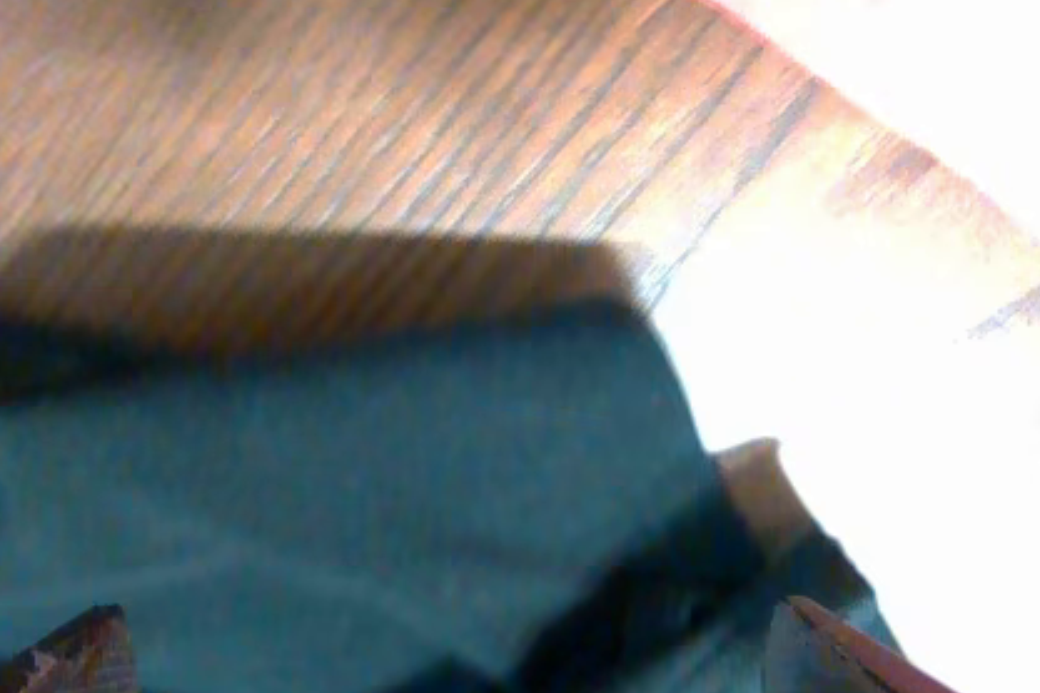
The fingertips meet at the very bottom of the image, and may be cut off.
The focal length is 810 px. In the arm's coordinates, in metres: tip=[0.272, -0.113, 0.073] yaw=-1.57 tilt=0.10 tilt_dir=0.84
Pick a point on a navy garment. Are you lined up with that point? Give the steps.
Navy garment: at (405, 527)
Where the gripper would land: (473, 424)
Offset right in the image: about -0.014 m
Offset up in the image: about -0.024 m
Image right, in the arm's axes = (cos(yaw), sin(yaw)) = (cos(-1.57), sin(-1.57)) = (0.001, -1.000)
Image up, in the arm's axes = (-sin(yaw), cos(yaw)) = (1.000, 0.001)
Move = offset right * image right + offset up * image up = -0.014 * (0.001, -1.000) + (-0.024) * (1.000, 0.001) = (-0.024, 0.014) m
New position = tip + move = (0.272, -0.113) + (-0.024, 0.014) = (0.248, -0.099) m
Distance to move = sqrt((-0.024)^2 + 0.014^2) = 0.028 m
Lined up (within 0.02 m)? 0.028 >= 0.02, so no
